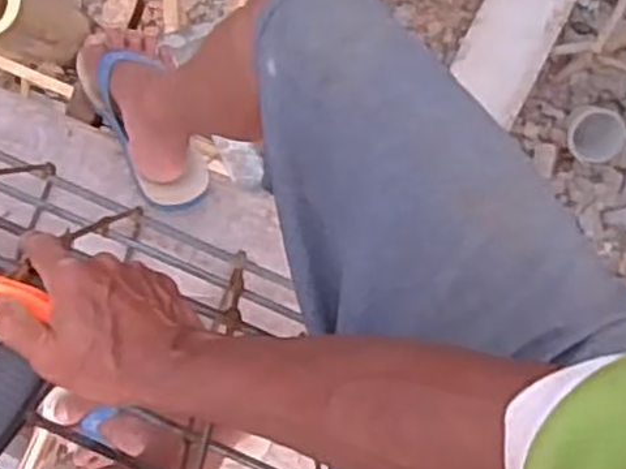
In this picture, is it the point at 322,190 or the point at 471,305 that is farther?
the point at 322,190

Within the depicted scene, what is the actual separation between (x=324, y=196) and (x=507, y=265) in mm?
118

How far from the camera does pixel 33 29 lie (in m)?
0.920

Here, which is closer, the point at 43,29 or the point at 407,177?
the point at 407,177

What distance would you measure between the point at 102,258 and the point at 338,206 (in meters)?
0.145

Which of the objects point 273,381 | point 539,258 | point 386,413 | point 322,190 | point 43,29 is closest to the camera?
point 386,413

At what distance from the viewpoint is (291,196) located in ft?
1.854

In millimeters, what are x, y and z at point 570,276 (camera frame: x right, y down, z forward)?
(134, 21, 485)

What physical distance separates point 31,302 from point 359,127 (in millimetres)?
221

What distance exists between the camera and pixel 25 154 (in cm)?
104.7

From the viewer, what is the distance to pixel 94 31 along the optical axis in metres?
1.096

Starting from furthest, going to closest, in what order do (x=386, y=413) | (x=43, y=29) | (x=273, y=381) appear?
(x=43, y=29) → (x=273, y=381) → (x=386, y=413)

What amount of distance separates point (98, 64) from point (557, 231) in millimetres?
704

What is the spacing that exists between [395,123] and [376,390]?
19.6 cm

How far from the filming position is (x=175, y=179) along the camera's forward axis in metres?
1.018

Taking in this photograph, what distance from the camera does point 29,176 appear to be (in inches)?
39.71

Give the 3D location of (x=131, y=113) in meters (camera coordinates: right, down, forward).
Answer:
(-0.206, -0.137, 0.989)

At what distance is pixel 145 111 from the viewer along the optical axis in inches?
38.77

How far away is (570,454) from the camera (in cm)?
29.8

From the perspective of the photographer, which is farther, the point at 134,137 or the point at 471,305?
the point at 134,137

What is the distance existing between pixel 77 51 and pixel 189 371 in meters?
0.690

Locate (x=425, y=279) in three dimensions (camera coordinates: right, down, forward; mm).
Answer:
(61, 24, 498)

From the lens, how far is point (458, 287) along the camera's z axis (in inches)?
19.38
